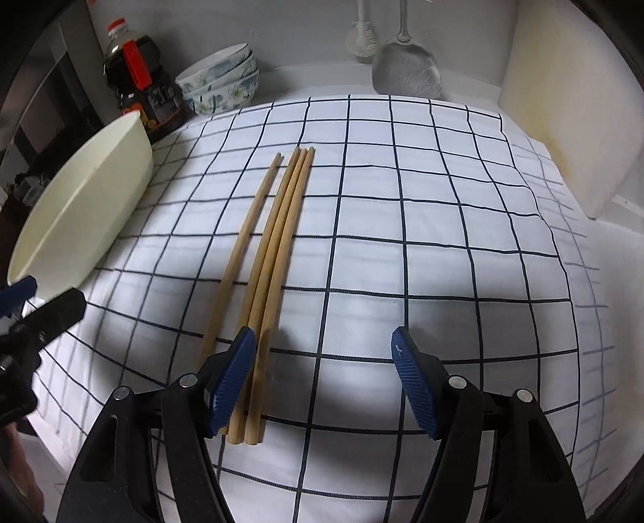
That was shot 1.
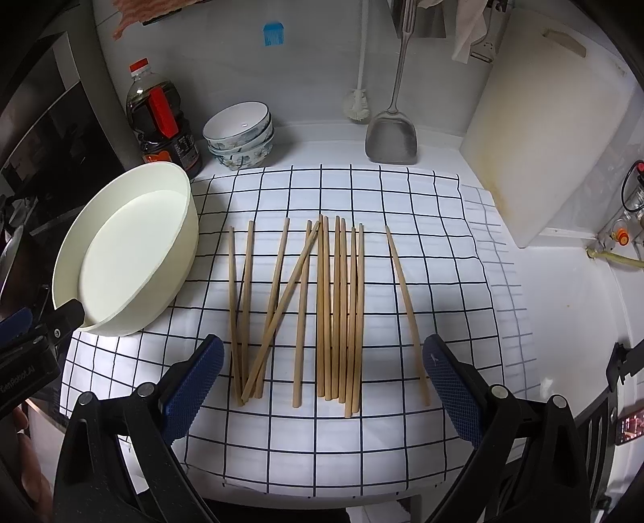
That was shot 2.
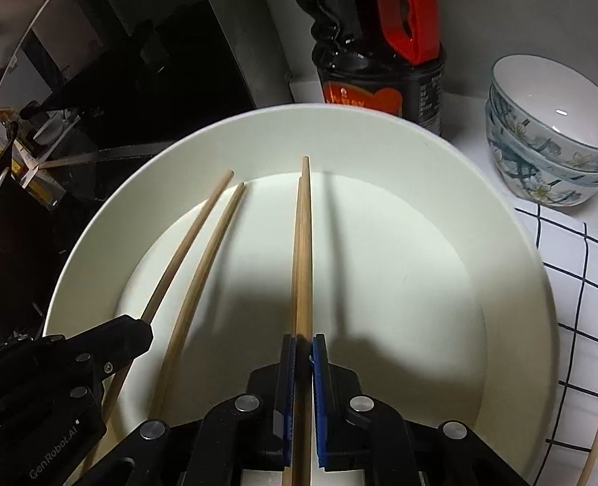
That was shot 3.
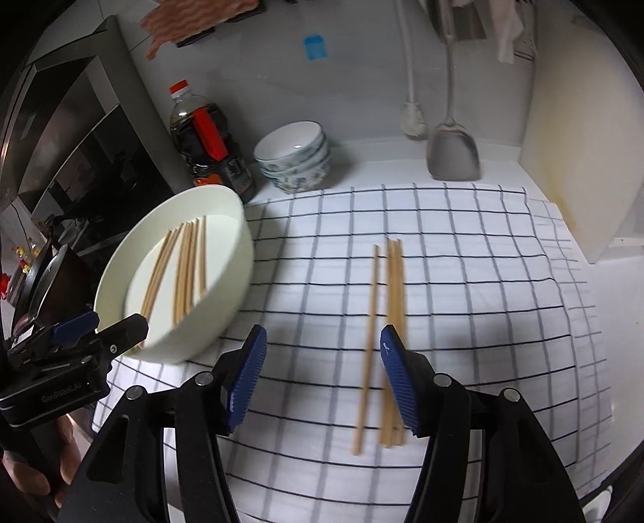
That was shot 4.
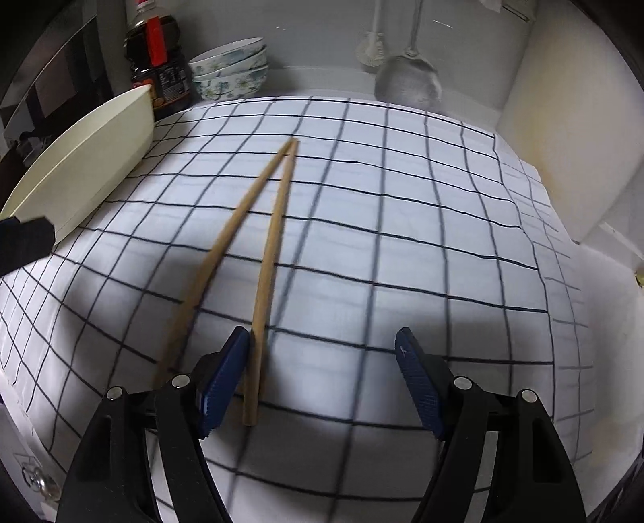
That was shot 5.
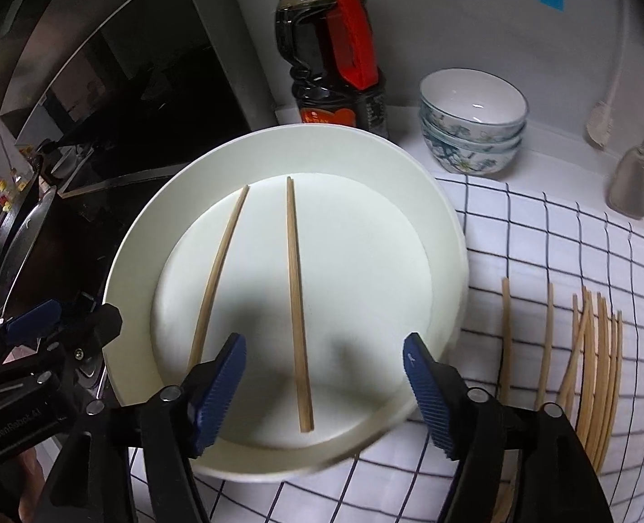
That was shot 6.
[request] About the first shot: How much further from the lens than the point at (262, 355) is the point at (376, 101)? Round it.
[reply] Around 10cm deeper.
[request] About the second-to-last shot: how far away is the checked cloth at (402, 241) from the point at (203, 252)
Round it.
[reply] That's roughly 13cm.
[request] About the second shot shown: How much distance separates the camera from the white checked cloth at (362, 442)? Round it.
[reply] The white checked cloth at (362, 442) sits about 21cm away.
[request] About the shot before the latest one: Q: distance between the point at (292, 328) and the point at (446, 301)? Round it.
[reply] They're about 9cm apart.
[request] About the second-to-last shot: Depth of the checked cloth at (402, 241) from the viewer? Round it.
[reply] I'd say 16cm.
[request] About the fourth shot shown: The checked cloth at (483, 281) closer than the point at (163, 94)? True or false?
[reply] true
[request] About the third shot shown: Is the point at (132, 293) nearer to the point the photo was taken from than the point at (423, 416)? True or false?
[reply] false
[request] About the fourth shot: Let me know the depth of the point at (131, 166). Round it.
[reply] I'd estimate 36cm.
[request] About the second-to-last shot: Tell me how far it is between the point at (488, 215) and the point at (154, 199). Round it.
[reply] Roughly 29cm.
